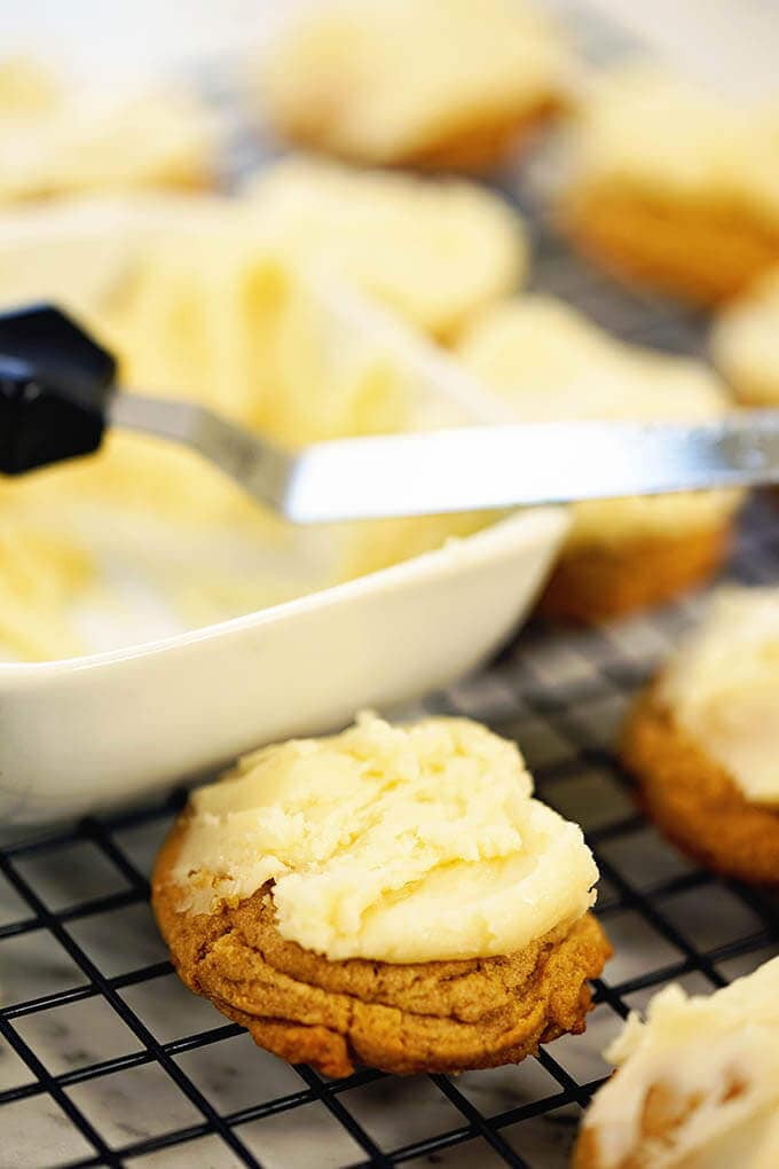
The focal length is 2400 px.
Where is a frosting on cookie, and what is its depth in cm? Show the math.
Position in the image: (391, 844)
Edges: (187, 826), (593, 862)
Apparent span = sqrt((593 - 187)**2 + (862 - 826)**2) = 408 px
Actual span ~ 6.1 cm
Distance from the camera = focal length * actual span / apparent span = 2400 * 6.1 / 408 = 35.9 cm
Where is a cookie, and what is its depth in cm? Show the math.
Position in the image: (383, 901)
Edges: (156, 867), (604, 936)
Apparent span = sqrt((604 - 156)**2 + (936 - 867)**2) = 453 px
Actual span ~ 6.8 cm
Distance from the camera = focal length * actual span / apparent span = 2400 * 6.8 / 453 = 36.0 cm
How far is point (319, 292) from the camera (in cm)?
47.1
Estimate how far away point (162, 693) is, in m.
0.370
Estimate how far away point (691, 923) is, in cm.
40.2
